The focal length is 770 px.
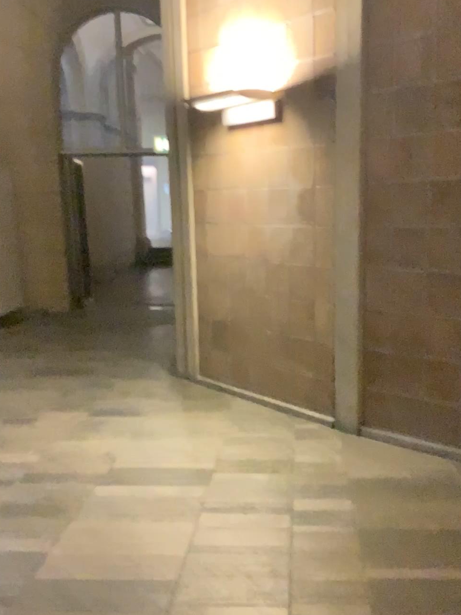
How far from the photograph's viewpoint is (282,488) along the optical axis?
3939mm

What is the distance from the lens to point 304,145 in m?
4.99

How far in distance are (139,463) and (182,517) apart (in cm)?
81

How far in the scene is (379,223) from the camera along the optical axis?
4.55 meters

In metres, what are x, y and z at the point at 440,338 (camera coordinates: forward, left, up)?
(4.32, -1.20, -0.17)

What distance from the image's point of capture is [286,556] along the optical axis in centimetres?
318

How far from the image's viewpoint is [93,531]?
137 inches

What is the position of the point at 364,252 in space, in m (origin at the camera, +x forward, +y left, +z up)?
(4.65, -0.82, 0.33)

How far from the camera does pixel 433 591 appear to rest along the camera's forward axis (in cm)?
285

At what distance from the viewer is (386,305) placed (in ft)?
15.0

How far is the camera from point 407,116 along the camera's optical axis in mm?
4328

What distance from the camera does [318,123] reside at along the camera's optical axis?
16.0 ft

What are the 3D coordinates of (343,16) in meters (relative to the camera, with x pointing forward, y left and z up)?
(4.60, -0.67, 1.71)
